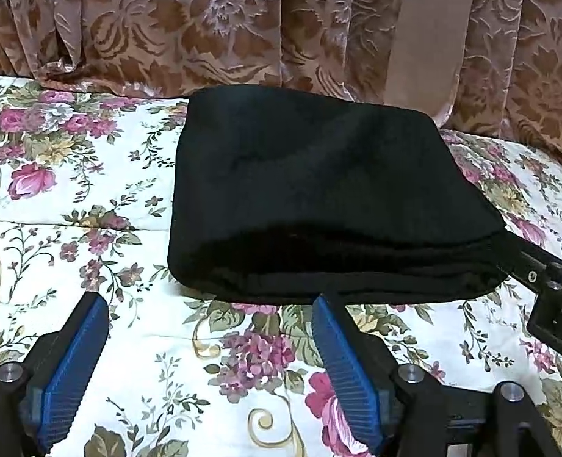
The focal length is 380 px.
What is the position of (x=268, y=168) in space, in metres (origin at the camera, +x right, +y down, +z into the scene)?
(-0.009, -0.044, 0.277)

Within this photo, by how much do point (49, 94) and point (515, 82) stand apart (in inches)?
30.88

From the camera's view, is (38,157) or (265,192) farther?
(38,157)

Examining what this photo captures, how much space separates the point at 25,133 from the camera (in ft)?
1.20

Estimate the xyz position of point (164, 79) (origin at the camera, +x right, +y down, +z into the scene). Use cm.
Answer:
(-16.0, -21.0, 48.0)

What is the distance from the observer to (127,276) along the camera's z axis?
26.2 centimetres

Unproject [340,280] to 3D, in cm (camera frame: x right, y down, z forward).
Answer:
(4.4, 3.8, 26.9)

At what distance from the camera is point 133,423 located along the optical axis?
7.24 inches

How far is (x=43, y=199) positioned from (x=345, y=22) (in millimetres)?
410

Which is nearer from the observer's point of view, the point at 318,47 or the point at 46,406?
the point at 46,406

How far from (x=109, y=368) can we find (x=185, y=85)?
0.41 m

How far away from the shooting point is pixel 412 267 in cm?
27.9

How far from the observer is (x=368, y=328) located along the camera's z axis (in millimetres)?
266

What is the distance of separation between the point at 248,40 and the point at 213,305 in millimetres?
355

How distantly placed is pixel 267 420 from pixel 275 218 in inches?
4.94

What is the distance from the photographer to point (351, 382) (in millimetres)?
87

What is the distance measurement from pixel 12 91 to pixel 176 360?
1.564 ft

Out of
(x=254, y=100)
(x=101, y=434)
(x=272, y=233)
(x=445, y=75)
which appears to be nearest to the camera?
(x=101, y=434)

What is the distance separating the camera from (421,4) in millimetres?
411

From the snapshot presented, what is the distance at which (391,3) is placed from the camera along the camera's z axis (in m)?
0.45

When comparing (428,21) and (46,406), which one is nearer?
(46,406)

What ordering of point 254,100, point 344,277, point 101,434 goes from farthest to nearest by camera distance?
point 254,100, point 344,277, point 101,434

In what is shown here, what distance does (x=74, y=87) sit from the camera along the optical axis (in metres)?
0.47
